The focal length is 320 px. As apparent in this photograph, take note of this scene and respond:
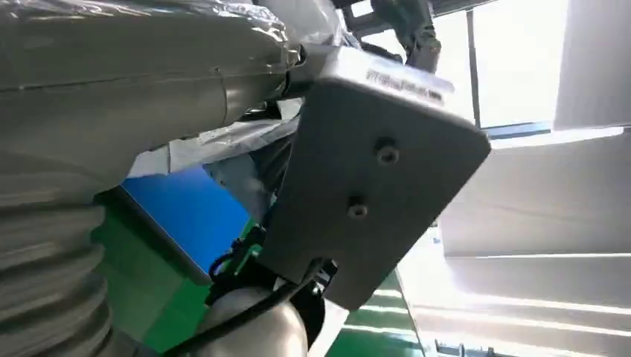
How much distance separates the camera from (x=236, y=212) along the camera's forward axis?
1.144ft
